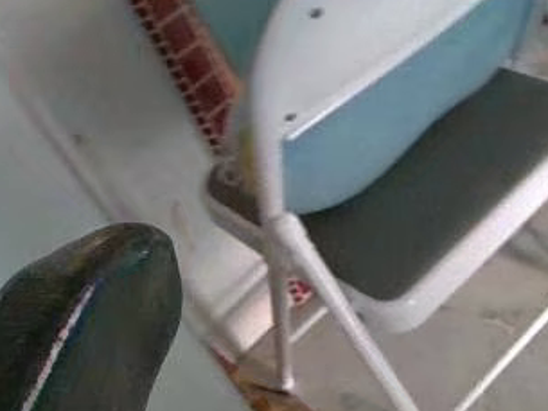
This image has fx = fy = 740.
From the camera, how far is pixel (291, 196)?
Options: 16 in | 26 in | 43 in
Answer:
26 in
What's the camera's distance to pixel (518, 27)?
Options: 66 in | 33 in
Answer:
33 in
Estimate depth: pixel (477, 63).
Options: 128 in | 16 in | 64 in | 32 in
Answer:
32 in
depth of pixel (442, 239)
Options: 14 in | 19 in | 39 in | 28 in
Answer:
28 in
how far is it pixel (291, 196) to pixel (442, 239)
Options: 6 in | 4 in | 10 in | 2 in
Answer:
6 in
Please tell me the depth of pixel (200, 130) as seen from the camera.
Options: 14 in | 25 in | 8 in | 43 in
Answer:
43 in
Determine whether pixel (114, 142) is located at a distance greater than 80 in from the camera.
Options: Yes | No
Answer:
No
